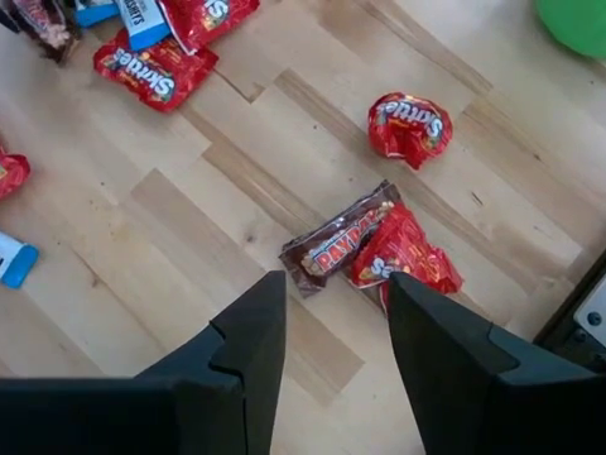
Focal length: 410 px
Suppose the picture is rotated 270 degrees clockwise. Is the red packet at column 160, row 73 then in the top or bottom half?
bottom
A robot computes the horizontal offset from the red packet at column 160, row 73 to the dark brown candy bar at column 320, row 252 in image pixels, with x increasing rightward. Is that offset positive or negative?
positive
